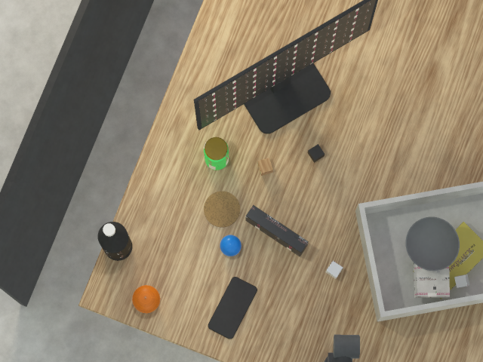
Query: depth of the ball at (230,245)
Result: 4.3 m
Query: depth of the box at (276,231)
Result: 4.3 m
Query: depth of the monitor at (285,75)
Result: 4.2 m
Query: depth of the surface at (6,321)
Result: 5.2 m
Query: depth of the surface at (290,75)
Result: 4.3 m
Query: depth of the cube at (462,280)
Result: 4.3 m
Query: I'd like the distance from the camera to the surface at (357,7).
Result: 4.0 m
